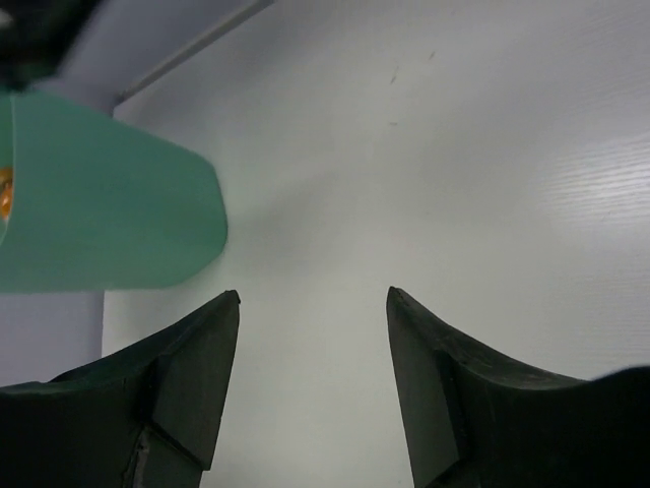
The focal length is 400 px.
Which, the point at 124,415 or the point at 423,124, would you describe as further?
the point at 423,124

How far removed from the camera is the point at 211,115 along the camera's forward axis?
2.039 feet

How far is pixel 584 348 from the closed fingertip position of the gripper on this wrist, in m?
0.260

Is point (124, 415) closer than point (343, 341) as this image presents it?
Yes

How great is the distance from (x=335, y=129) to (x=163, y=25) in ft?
1.329

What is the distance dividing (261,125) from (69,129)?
0.231 meters

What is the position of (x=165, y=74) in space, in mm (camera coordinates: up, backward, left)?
(313, -725, 295)

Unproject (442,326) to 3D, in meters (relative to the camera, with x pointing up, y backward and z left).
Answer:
(-0.021, -0.105, -0.030)

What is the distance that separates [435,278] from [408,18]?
28.2cm

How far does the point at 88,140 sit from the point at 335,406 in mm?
383

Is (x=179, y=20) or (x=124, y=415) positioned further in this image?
(x=179, y=20)

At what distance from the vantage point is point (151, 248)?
48.1 cm

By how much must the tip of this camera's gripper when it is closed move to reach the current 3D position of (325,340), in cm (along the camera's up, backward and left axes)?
(-8.4, -29.7, -0.4)

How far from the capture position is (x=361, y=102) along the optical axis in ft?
1.498

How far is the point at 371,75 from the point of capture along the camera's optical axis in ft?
1.488

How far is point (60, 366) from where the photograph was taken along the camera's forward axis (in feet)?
2.394

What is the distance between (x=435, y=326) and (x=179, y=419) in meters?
0.066

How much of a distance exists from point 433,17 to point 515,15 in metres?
0.085

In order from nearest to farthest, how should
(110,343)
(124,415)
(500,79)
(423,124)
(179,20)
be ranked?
(124,415) < (500,79) < (423,124) < (179,20) < (110,343)

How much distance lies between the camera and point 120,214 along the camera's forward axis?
0.425m

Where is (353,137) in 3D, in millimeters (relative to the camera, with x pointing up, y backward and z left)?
(124, -457, -31)

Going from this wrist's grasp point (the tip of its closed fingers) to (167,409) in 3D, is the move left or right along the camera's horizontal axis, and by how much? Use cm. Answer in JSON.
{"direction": "left", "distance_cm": 2.9}

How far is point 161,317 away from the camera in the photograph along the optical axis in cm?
63.7

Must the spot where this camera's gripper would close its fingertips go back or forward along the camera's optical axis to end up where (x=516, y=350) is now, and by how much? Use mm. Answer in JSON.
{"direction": "forward", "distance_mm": 181}

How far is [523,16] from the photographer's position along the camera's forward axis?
0.361 meters

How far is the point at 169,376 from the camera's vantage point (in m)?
0.086

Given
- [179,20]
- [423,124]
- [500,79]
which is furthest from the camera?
[179,20]
